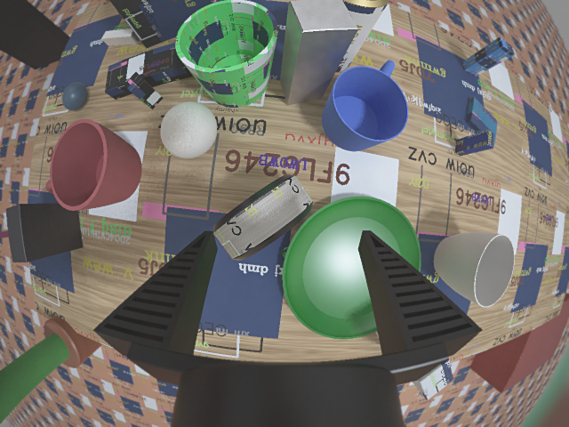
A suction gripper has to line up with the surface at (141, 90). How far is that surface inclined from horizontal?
90°
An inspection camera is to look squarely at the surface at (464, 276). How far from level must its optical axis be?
2°
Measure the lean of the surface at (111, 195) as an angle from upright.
5°
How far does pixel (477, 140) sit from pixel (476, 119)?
7 centimeters
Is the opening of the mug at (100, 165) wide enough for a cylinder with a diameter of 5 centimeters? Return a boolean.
true
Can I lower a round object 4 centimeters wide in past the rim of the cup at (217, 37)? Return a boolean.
true
